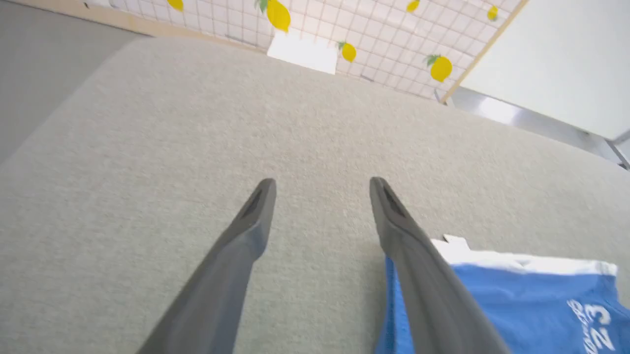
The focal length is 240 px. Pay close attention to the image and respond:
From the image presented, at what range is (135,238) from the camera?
0.188m

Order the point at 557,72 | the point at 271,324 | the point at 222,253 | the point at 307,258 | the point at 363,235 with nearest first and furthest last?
the point at 222,253 < the point at 271,324 < the point at 307,258 < the point at 363,235 < the point at 557,72

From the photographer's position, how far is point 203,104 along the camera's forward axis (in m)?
0.279

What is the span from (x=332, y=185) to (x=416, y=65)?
779 mm

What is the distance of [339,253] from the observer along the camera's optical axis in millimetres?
213

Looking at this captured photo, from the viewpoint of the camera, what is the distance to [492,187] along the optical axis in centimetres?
30.8

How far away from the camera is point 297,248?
20.8 cm

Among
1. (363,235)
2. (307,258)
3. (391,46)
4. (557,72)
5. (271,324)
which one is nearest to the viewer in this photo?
(271,324)

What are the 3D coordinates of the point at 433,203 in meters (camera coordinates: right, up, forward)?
(0.136, -0.040, 0.268)

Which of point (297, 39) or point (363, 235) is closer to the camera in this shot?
point (363, 235)

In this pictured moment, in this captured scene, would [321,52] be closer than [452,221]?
No

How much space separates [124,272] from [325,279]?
0.501 ft

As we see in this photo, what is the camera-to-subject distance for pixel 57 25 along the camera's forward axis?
0.793 metres

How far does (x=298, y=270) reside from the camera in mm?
199

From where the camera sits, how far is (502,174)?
12.92 inches

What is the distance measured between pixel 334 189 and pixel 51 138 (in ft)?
0.933

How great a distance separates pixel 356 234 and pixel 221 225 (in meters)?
0.122

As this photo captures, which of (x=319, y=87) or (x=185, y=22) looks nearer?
(x=319, y=87)

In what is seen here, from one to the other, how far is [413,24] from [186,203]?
2.698 feet

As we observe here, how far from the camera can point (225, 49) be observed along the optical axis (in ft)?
1.178

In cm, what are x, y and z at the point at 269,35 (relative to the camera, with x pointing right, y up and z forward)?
(-14.5, 44.8, 80.9)

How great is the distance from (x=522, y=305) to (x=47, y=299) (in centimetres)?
38.2

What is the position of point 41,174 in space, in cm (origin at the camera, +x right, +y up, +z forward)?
(-24.0, -0.6, 20.2)
